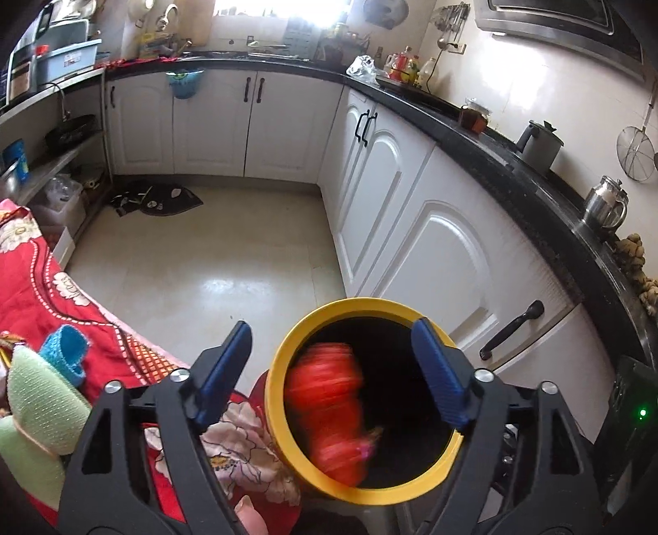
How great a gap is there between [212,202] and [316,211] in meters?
0.569

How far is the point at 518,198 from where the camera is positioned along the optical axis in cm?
23.6

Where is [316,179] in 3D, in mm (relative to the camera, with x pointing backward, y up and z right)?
(-1372, 465, -72)

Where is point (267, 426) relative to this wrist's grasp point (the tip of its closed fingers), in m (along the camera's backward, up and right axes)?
(-0.074, -0.125, -0.059)

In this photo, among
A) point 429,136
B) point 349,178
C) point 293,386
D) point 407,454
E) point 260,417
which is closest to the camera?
point 260,417

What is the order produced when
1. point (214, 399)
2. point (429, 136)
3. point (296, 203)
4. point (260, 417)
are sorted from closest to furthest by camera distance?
point (214, 399) < point (260, 417) < point (429, 136) < point (296, 203)

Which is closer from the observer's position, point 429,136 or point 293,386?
point 293,386

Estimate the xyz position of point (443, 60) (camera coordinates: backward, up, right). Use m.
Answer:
(-1.038, 1.206, 0.683)

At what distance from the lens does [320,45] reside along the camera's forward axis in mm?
1137

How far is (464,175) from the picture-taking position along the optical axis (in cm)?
36.5

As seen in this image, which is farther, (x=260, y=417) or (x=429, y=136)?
(x=429, y=136)

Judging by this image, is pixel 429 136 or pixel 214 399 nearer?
pixel 214 399

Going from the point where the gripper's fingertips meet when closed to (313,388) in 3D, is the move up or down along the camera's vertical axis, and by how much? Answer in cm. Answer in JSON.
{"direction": "down", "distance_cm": 9.8}

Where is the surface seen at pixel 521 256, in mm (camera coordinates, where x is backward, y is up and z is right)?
(-261, 7, 250)

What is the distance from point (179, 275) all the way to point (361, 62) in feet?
4.307

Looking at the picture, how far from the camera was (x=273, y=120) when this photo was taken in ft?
3.537

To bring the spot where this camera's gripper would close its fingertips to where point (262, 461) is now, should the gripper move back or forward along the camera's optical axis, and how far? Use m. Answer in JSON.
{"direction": "forward", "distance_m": 0.025}

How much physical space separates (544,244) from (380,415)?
38.0 cm

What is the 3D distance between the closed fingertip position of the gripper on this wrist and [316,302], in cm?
84.7

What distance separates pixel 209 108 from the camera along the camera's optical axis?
3.141 ft

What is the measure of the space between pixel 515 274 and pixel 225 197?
1.348 metres

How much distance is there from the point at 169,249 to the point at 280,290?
1.748 ft

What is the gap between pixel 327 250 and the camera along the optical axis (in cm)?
117.7

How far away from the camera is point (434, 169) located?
445 mm

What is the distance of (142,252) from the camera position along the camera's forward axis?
0.884 m

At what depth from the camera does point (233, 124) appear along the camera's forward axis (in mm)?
1050

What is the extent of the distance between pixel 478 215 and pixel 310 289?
2.472ft
